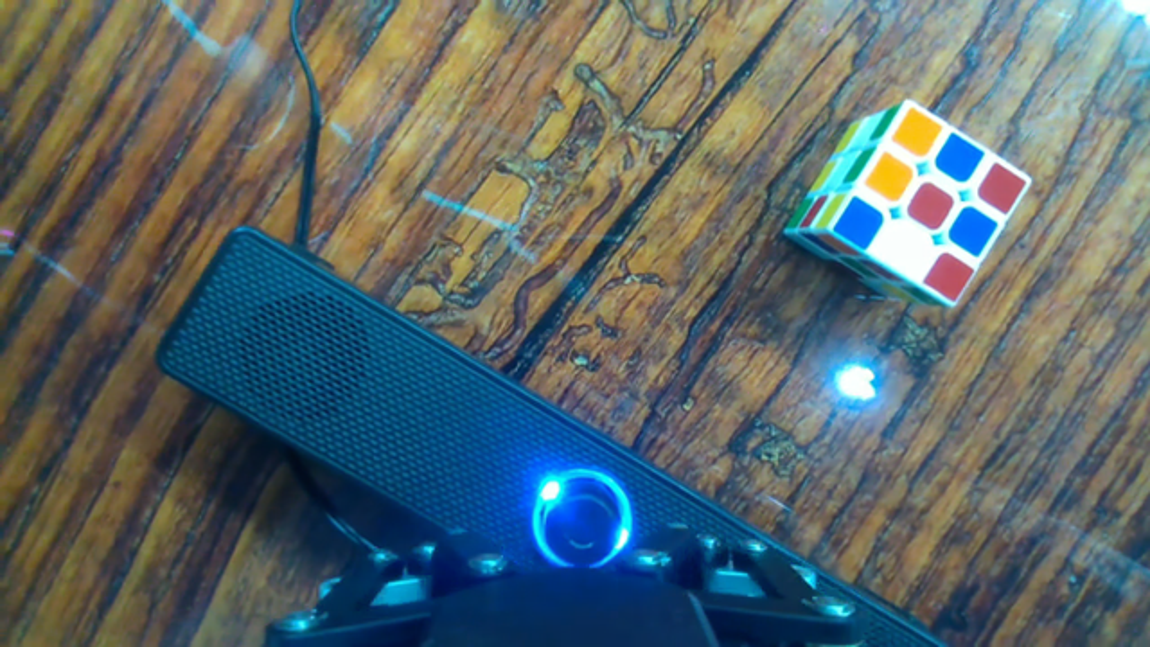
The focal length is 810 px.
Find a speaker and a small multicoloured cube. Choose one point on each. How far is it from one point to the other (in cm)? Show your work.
Speaker: at (309, 358), depth: about 28.4 cm
Small multicoloured cube: at (911, 200), depth: about 29.4 cm
Offset across the image: about 22.1 cm
Depth offset = 29.4 - 28.4 = 1.0 cm
Distance = sqrt(offset across the image^2 + depth offset^2) = sqrt(22.1^2 + 1.0^2) = 22.1 cm
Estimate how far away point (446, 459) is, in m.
0.289
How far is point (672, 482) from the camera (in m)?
0.298
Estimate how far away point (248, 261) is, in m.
0.281
